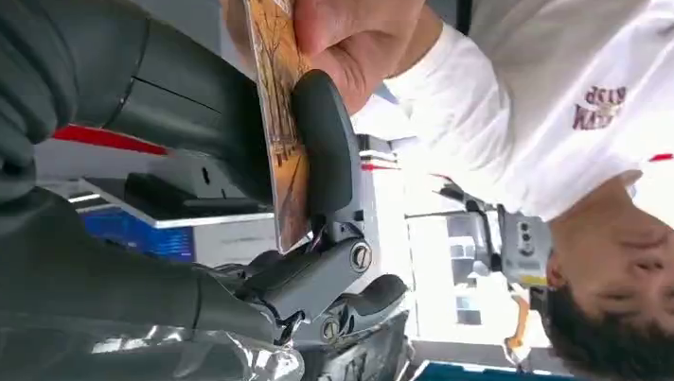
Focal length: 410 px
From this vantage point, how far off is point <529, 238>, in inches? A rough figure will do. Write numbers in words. Sixty-six inches.
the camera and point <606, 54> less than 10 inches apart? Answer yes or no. No.
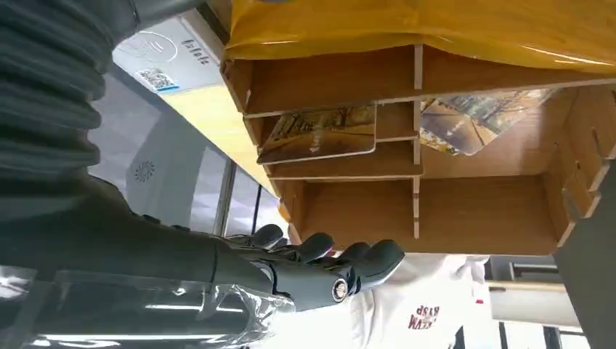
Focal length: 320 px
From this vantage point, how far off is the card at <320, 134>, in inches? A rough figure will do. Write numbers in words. Six inches.
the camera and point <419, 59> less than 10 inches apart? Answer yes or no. Yes.
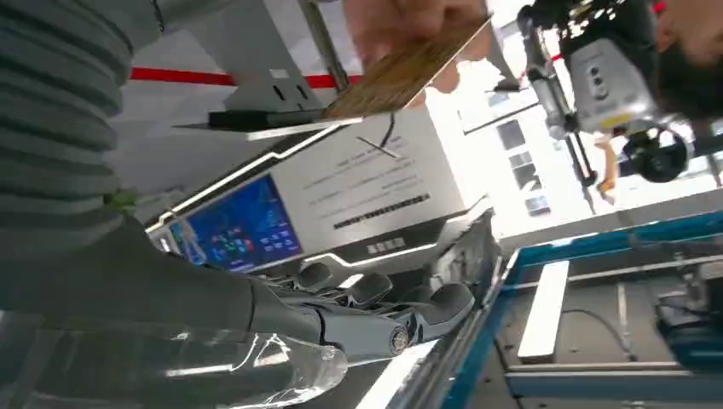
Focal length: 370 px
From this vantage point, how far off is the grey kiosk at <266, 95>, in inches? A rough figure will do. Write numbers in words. Thirty-nine inches.
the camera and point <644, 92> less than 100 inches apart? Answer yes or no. Yes.
